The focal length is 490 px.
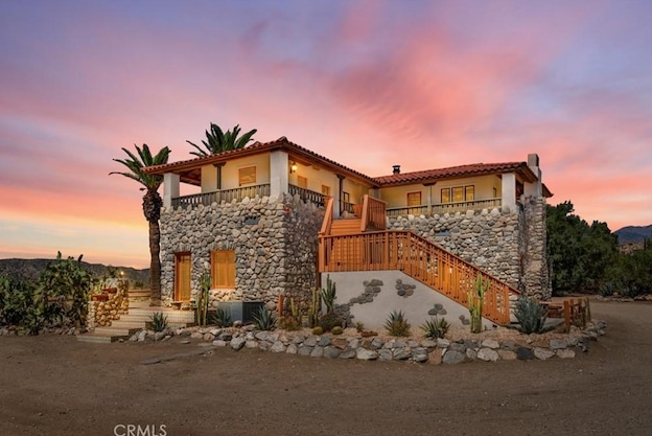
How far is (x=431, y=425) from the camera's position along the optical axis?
7209 mm

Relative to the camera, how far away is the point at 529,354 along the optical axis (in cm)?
1165

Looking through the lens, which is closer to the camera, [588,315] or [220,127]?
[588,315]

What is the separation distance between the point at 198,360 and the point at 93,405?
4.26 metres

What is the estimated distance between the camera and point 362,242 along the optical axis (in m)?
15.2

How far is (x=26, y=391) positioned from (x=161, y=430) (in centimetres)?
470

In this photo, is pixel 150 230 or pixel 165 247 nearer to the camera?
pixel 165 247

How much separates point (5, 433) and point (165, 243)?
1592cm

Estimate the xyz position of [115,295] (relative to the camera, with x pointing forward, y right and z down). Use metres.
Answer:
(18.94, -8.15, 2.99)

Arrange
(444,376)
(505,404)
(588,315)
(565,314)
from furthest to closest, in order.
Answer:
(588,315) → (565,314) → (444,376) → (505,404)

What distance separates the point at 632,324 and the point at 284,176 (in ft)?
46.4

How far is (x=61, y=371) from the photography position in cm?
1187

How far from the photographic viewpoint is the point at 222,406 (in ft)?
27.7

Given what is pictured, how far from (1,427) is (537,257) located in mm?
25629

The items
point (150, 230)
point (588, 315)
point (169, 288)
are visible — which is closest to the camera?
point (588, 315)

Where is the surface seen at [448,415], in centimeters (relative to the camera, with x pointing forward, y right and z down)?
(767, 192, 308)

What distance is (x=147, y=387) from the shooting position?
10007mm

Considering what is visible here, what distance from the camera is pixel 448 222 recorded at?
25.9m

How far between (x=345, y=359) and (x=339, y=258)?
3894mm

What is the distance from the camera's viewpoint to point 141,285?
36.8m

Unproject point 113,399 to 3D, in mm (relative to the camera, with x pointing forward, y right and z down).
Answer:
(9022, -3919, 3349)

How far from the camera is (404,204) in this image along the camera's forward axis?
2838cm

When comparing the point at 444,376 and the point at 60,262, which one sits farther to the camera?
the point at 60,262
